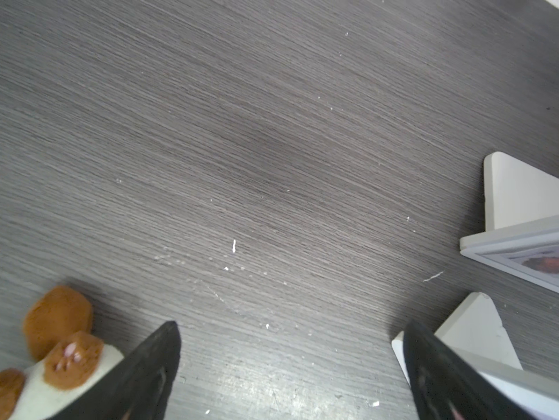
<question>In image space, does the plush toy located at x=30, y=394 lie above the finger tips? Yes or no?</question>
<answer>No.</answer>
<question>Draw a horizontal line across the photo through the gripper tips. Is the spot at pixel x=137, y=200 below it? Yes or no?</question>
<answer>No.</answer>
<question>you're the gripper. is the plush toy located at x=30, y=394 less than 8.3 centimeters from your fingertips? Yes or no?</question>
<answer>No.</answer>
